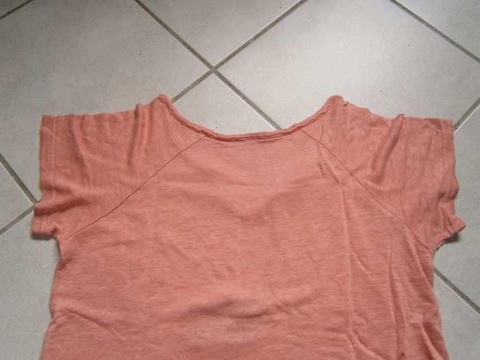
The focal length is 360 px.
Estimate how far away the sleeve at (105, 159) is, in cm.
50.6
